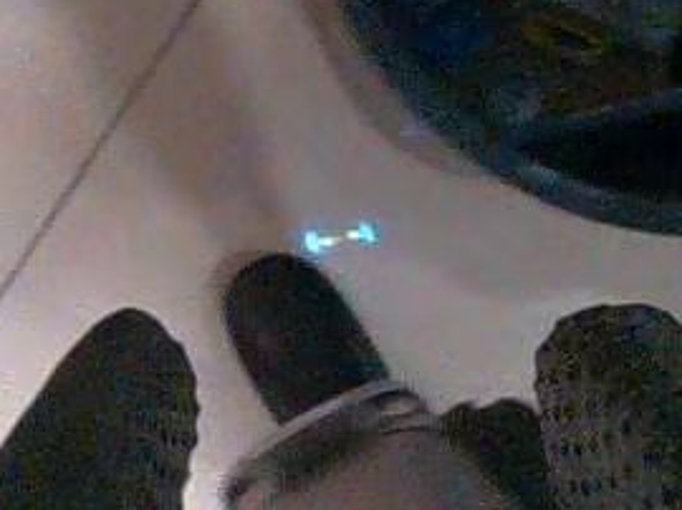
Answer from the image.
Q1. how far is it point [521, 314] to point [567, 44]
[millimeters] Use a full sentence.
A1. The straight-line distance between point [521, 314] and point [567, 44] is 149 mm.

Q2. how far is it point [193, 190] to point [296, 238]
[millimeters] Use a full sentence.
A2. The straight-line distance between point [193, 190] and point [296, 238] is 63 mm.

Q3. how far is it point [228, 342] to point [89, 208]
[millimeters] Use a full sentence.
A3. The straight-line distance between point [228, 342] and point [89, 208] is 107 mm.

Q4. How far is point [64, 438] from where the picture was taken in millimeters? Use a full sentence.
A4. Point [64, 438] is at a depth of 76 mm.

Q5. Find the distance between point [521, 314] and the camera. [millimeters] Use a full sentence.
A5. Looking through the camera, point [521, 314] is about 584 mm away.

Q6. Estimate the camera's range to point [193, 190]. [millimeters] Use a full sentence.
A6. Point [193, 190] appears at a camera distance of 568 mm.

Q7. If I'm looking through this camera, how far away is point [89, 208] in millimeters? Use a full sentence.
A7. Measured from the camera, point [89, 208] is 563 mm away.

Q8. what is distance of point [296, 238] to the camera
[millimeters] Use a full sentence.
A8. From where the picture was taken, point [296, 238] is about 576 mm away.

